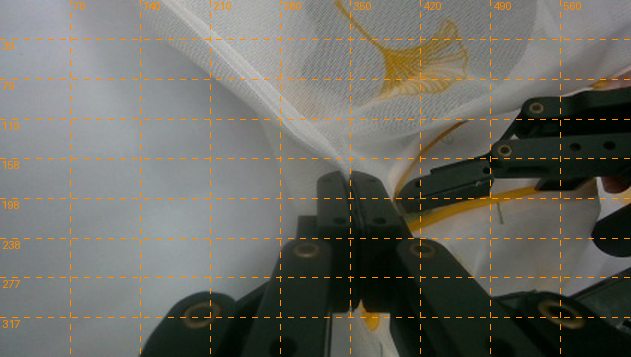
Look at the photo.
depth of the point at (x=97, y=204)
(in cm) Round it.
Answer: 13 centimetres.
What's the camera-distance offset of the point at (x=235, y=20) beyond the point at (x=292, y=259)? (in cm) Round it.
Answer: 9 centimetres.
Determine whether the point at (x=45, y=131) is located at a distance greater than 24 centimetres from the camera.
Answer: No.
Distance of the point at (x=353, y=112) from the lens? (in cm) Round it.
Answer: 17 centimetres.
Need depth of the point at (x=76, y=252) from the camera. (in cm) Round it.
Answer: 12 centimetres.
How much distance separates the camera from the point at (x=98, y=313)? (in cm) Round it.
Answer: 12 centimetres.
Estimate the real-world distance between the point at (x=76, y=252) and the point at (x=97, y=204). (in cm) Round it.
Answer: 2 centimetres.
